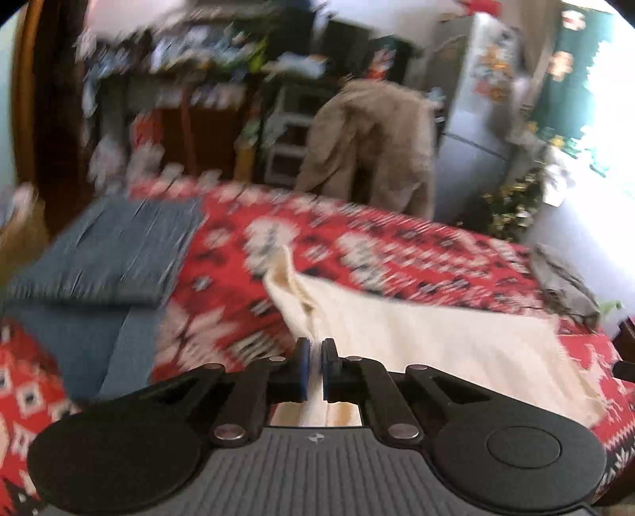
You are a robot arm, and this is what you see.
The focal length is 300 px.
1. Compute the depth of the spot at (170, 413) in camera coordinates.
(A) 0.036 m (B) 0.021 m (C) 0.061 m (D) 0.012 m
(C)
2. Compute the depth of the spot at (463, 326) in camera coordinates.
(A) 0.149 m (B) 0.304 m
(B)
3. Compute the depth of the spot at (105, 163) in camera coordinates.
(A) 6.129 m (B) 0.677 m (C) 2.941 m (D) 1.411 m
(D)
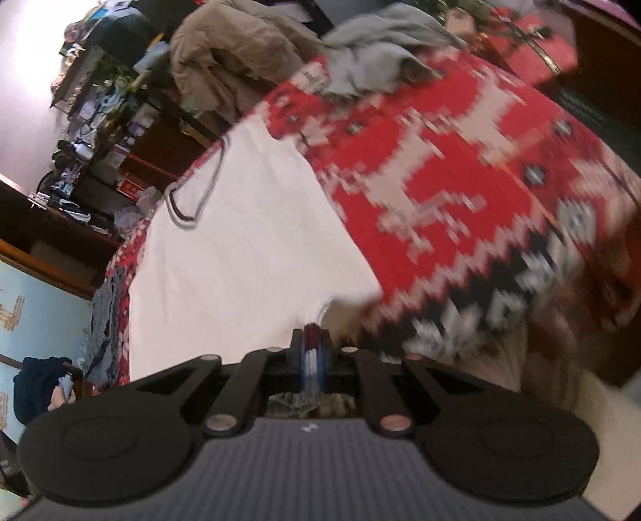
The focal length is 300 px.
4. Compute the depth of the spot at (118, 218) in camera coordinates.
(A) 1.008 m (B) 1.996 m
(B)
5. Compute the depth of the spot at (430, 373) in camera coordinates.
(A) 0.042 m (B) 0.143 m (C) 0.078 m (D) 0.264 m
(C)
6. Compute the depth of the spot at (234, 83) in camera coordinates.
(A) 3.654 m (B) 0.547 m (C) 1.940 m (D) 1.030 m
(D)
